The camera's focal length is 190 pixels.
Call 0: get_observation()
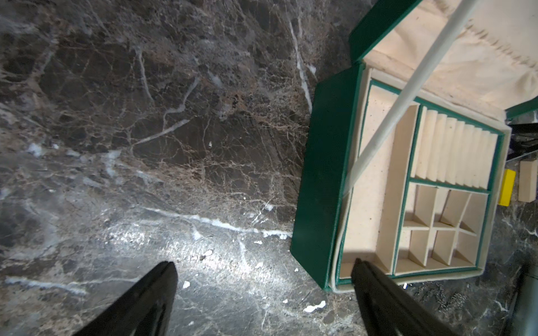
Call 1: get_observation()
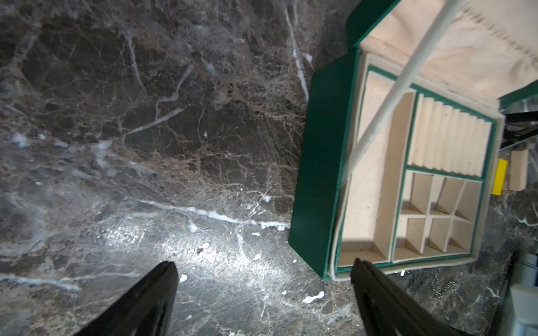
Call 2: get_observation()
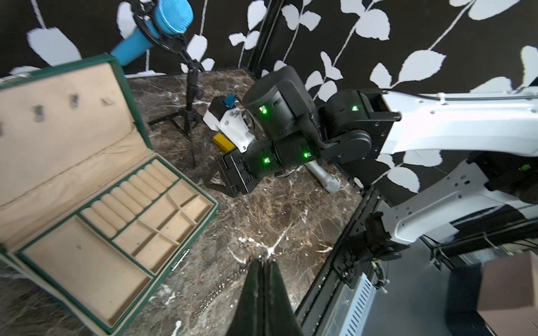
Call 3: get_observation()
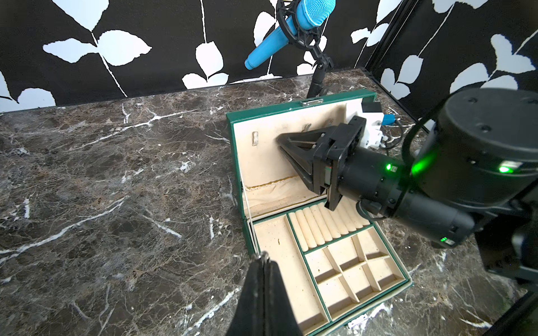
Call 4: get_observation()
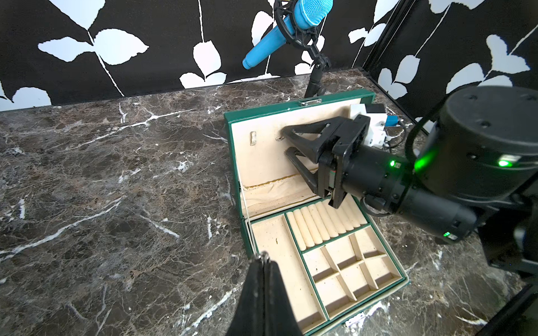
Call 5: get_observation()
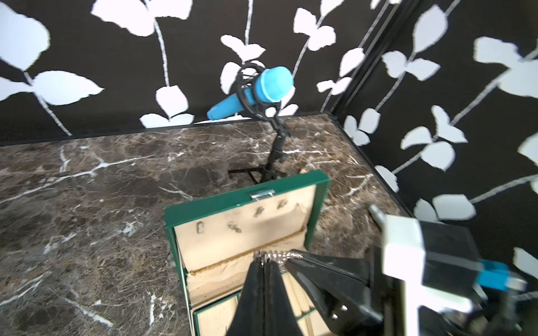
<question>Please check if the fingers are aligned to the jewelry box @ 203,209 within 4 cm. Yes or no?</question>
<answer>no</answer>
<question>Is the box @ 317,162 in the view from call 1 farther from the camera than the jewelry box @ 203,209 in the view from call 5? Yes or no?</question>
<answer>no</answer>
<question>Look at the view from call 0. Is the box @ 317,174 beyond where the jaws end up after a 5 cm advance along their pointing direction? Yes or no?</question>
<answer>yes</answer>
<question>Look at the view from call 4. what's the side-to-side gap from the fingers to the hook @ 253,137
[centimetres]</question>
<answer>left 1.5 cm</answer>
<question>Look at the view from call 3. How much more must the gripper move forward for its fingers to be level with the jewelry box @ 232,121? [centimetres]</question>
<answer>approximately 16.3 cm</answer>
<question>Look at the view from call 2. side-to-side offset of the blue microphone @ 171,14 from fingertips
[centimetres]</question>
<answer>left 14.9 cm</answer>
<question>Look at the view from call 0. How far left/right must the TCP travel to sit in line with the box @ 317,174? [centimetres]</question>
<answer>right 5.0 cm</answer>
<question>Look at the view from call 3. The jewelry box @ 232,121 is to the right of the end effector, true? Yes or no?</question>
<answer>no</answer>
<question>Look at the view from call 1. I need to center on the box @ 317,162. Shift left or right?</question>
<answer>right</answer>
